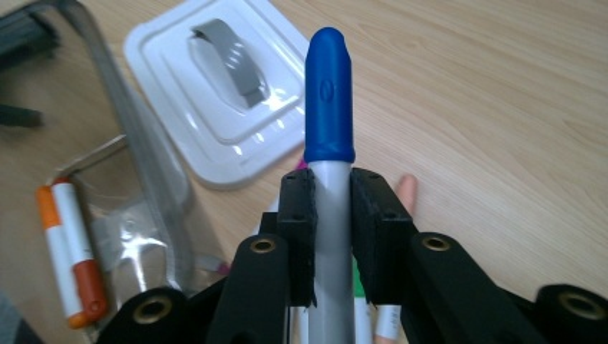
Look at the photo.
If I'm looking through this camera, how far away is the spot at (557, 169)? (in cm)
26.4 centimeters
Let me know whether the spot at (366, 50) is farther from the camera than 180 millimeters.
Yes
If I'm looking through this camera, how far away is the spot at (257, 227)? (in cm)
26.7 centimeters
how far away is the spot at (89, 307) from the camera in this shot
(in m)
0.242 meters
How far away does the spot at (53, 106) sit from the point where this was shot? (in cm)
34.4 centimeters
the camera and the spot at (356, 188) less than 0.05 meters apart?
No
